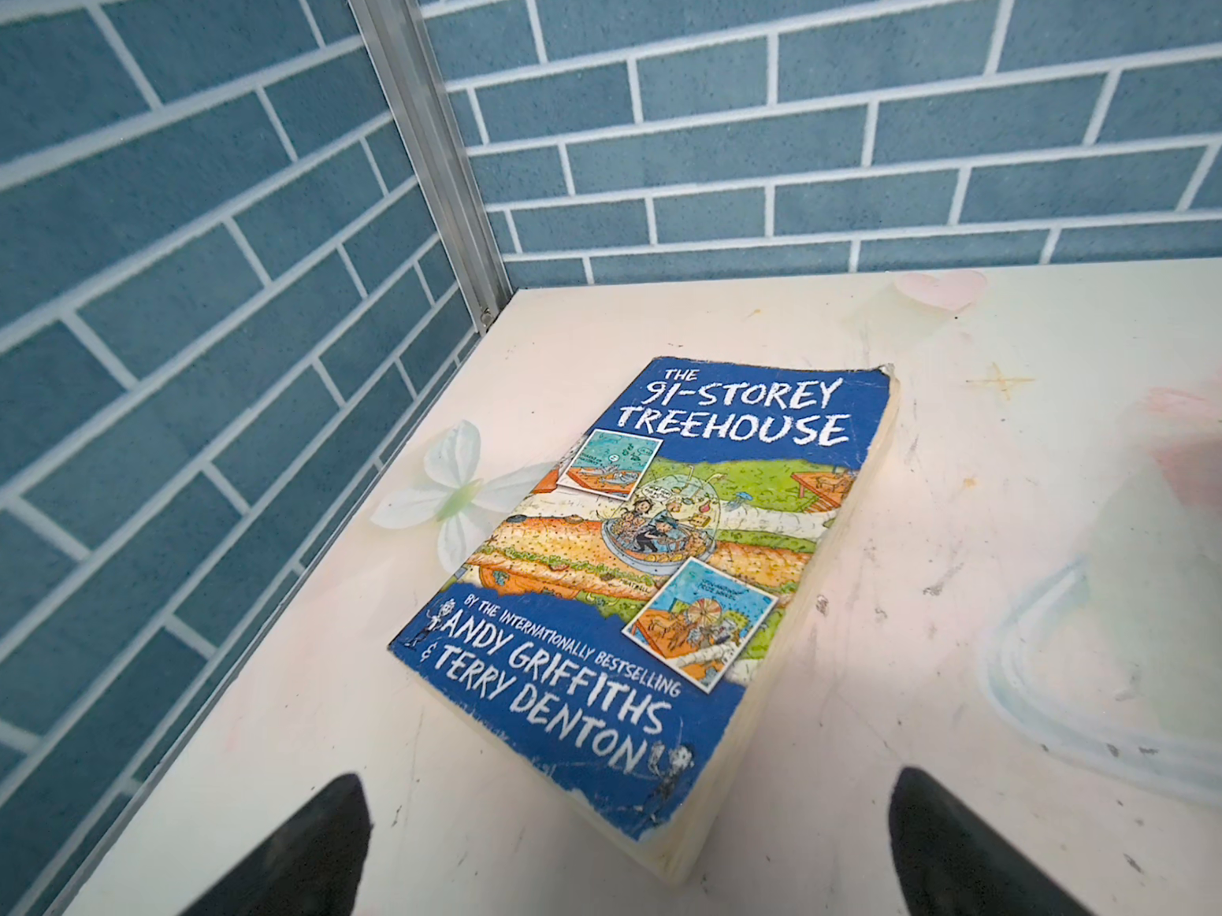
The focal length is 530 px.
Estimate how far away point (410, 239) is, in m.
0.415
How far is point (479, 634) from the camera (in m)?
0.200
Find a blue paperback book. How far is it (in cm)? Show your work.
Pixel: (610, 632)
Endpoints: (533, 765), (869, 369)
Span in pixels = √((869 − 533)² + (765 − 369)²) = 519 px
True span ≈ 20.0 cm
Distance from the camera = focal length × true span / span in pixels = 530 × 20.0 / 519 = 20.4 cm
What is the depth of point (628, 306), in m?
0.399
